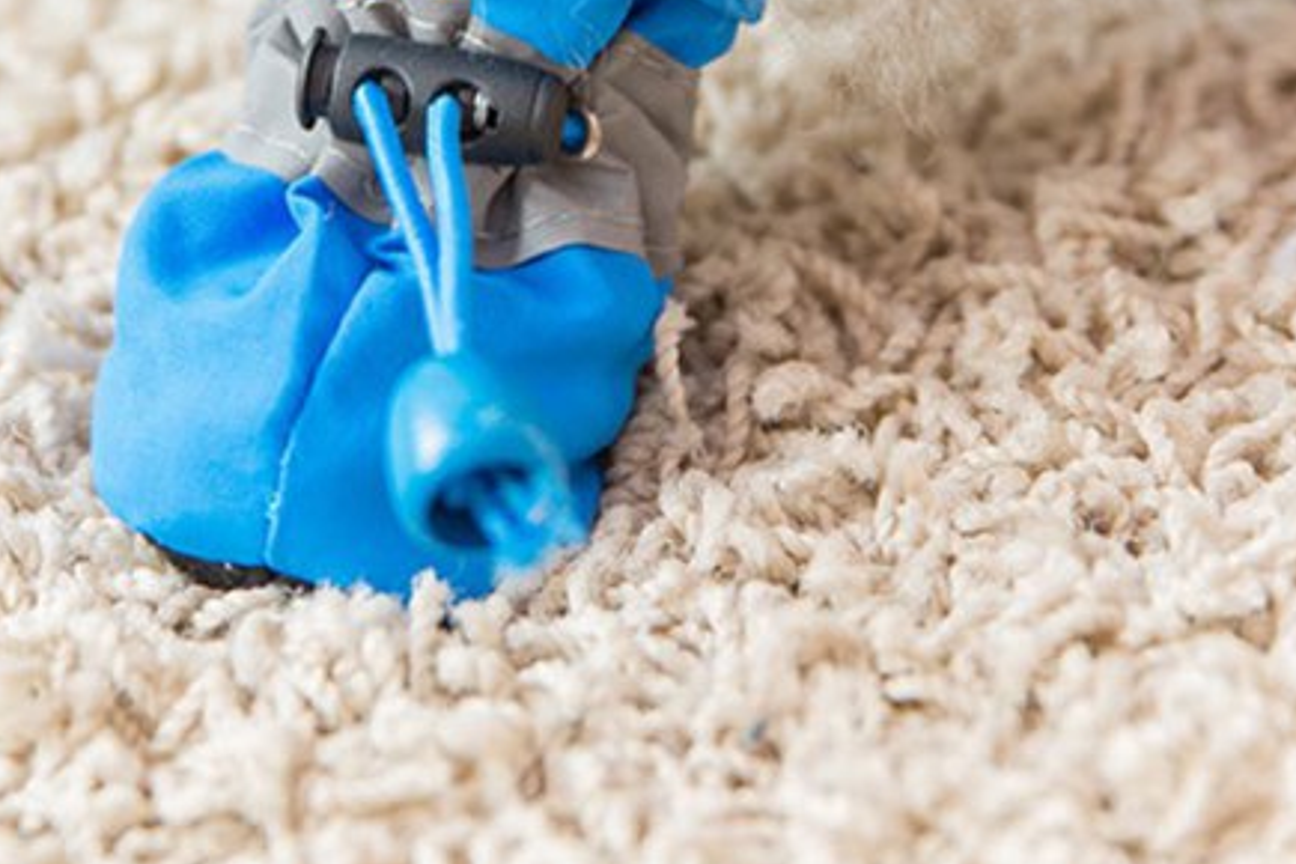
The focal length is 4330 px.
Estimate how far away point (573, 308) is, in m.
0.389
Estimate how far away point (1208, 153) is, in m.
0.442
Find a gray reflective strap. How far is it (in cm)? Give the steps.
Position in the image: (499, 195)
Edge pixels: (248, 58), (683, 189)
Span in the image = √((683 − 248)² + (189 − 58)²) = 454 px
Physical span ≈ 4.2 cm
Distance from the camera = focal length × physical span / span in the image = 4330 × 4.2 / 454 = 40.1 cm
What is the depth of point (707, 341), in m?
0.417
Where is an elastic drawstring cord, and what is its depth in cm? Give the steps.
Position in the image: (454, 388)
Edge pixels: (370, 78), (507, 579)
Span in the image = √((507 − 370)² + (579 − 78)²) = 519 px
Physical span ≈ 4.5 cm
Distance from the camera = focal length × physical span / span in the image = 4330 × 4.5 / 519 = 37.5 cm
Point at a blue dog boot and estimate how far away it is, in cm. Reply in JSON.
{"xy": [475, 81], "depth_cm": 38.9}
